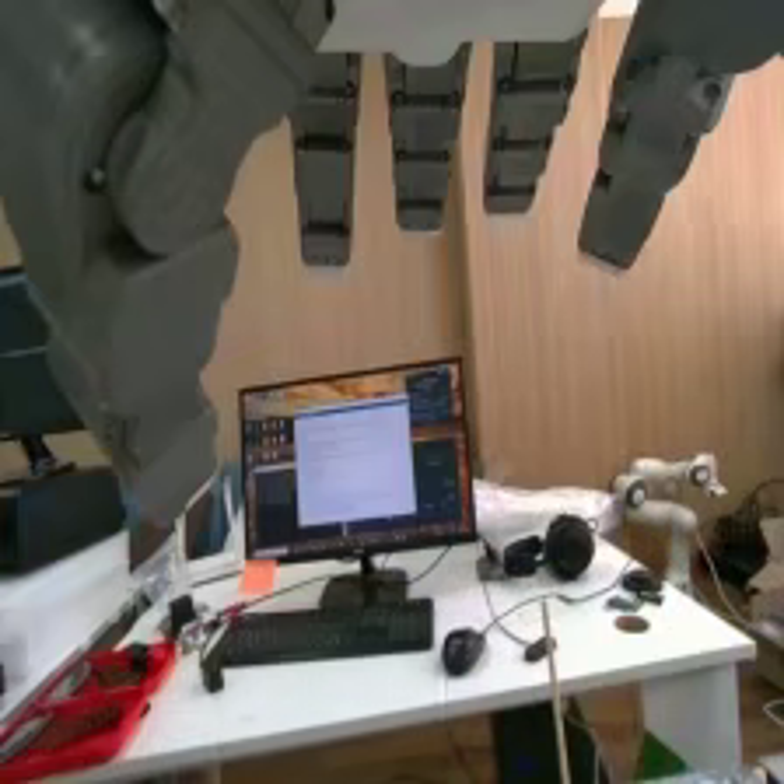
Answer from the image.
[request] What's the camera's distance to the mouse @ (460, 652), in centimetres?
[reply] Approximately 79.1 cm
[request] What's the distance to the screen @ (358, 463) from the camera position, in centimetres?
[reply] Approximately 110.0 cm
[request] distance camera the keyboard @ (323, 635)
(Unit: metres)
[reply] Approximately 0.925 m
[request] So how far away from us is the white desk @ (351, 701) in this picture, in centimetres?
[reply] Approximately 75.7 cm
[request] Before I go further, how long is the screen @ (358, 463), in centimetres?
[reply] Approximately 51.8 cm
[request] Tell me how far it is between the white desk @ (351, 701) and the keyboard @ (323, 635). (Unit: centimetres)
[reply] Approximately 18.2 cm
